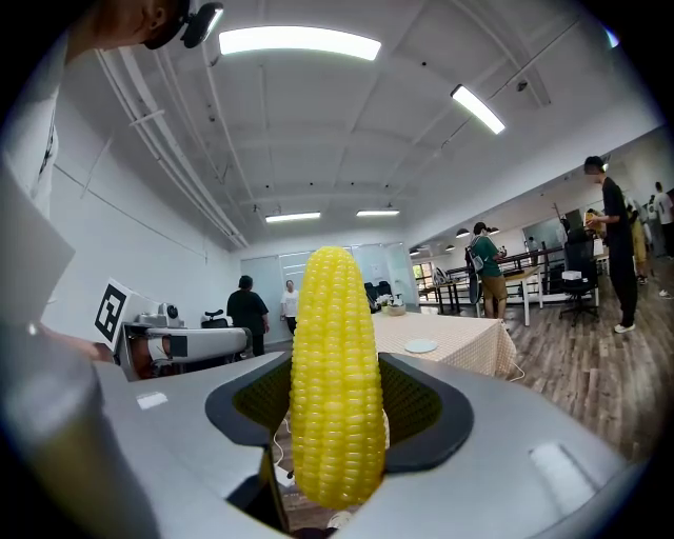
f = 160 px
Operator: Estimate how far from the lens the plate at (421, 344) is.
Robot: 0.67 metres
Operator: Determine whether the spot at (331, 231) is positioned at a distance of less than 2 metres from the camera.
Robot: no
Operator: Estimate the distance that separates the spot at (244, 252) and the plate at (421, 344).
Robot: 4.48 metres
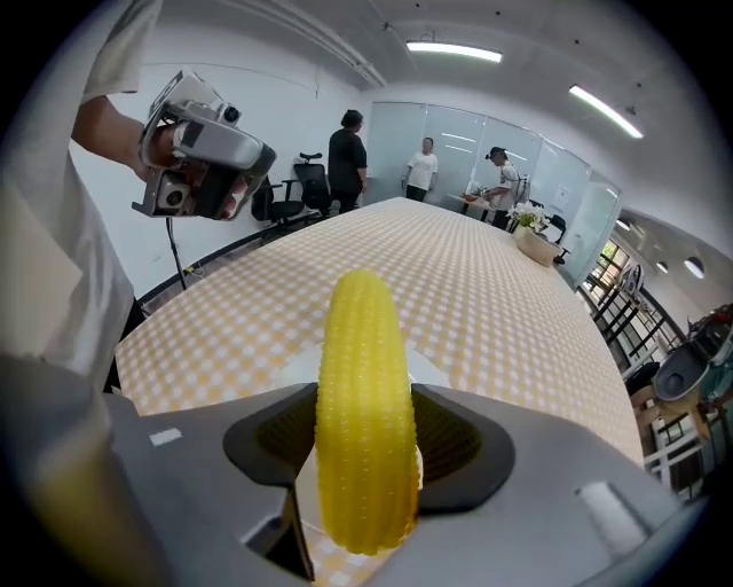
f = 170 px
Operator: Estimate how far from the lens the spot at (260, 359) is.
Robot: 0.15 metres
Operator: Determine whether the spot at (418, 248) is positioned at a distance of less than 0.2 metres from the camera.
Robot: no
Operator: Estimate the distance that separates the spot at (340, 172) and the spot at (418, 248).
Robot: 1.86 metres
